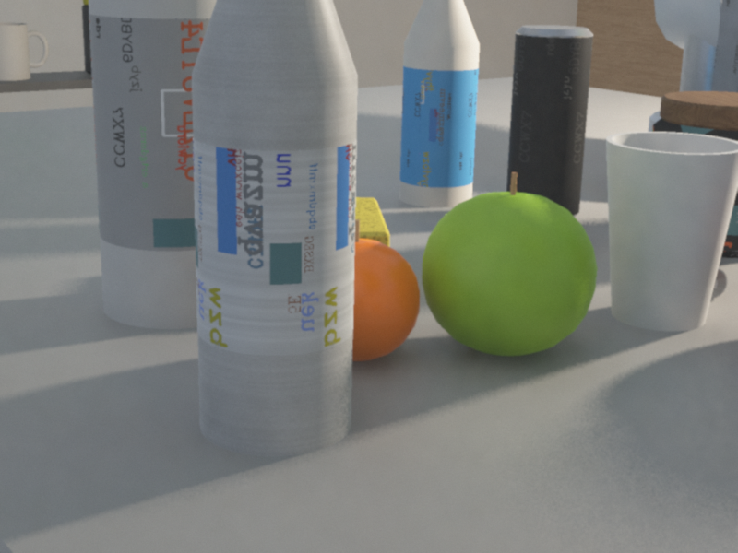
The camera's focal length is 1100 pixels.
**Please tell me the depth of the spot at x=651, y=93 as seen from the camera. (Unit: mm) Just the number.**
4340

**How far off is the can located at x=550, y=111 from whoever took this picture in mm? Just the number.**
753

**Which has the lower depth value, the spot at x=225, y=191 or the cup located at x=667, y=224?**
spot at x=225, y=191

**Judging from the image, how far is the spot at x=572, y=193 from the cup located at x=667, y=224 in mm? Just the number.**
239

